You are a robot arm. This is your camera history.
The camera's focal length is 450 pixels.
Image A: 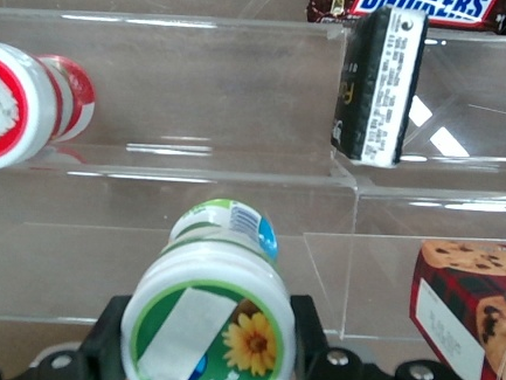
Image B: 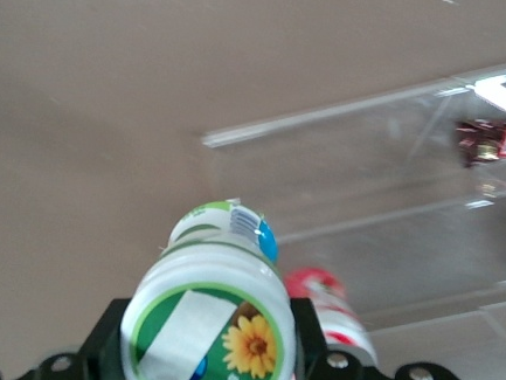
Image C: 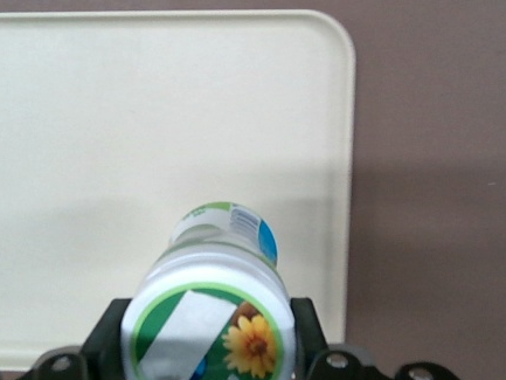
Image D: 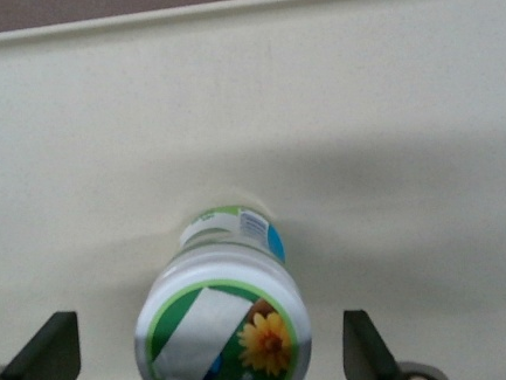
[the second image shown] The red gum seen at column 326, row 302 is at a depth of 30.8 centimeters.
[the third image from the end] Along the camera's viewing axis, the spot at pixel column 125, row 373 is 13.6 centimeters out.
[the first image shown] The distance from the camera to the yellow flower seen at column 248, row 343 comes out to 13.8 centimeters.
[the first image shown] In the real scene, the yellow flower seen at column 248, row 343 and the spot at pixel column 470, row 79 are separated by 27.4 centimeters, point to point.
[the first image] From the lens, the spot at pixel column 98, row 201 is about 21.8 centimeters away.
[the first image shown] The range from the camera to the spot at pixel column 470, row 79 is 32.2 centimeters.
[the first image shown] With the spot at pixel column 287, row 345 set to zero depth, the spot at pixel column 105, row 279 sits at 8.9 centimeters.
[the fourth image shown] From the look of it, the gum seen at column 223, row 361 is 14.1 centimeters from the camera.
